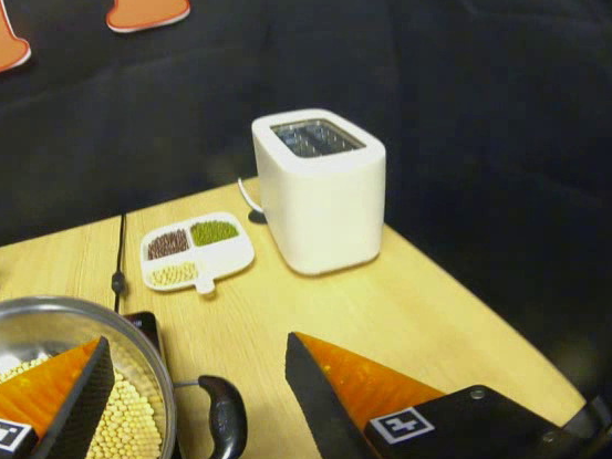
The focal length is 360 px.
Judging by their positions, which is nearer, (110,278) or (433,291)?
(433,291)

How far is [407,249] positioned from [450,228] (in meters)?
0.47

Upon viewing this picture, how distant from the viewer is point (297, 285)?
41.2cm

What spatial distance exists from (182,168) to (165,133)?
0.09 m

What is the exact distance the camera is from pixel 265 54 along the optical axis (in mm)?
607

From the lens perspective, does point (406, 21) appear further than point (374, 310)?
Yes

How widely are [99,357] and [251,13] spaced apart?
0.68 meters

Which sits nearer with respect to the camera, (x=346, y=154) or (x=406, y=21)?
(x=346, y=154)

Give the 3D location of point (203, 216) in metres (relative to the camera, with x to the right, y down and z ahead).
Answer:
(-0.169, -0.024, 0.563)

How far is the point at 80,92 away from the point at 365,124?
622mm

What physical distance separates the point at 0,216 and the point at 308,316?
648mm

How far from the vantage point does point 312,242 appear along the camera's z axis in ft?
1.25

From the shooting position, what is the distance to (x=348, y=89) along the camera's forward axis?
72.6 centimetres

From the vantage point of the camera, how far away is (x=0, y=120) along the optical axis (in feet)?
1.40

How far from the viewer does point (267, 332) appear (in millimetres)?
354

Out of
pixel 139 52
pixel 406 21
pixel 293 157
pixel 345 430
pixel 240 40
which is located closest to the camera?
pixel 345 430

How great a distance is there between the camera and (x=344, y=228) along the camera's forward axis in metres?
0.38

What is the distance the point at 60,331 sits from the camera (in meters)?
0.26

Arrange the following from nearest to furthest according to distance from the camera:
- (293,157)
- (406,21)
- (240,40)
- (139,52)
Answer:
(293,157), (139,52), (240,40), (406,21)

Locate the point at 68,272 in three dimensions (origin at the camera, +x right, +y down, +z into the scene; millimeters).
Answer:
(-355, 87, 448)

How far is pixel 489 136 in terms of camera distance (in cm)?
68.0

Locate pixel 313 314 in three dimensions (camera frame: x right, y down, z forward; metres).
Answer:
(0.013, 0.103, 0.372)

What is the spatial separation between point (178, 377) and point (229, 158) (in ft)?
1.69
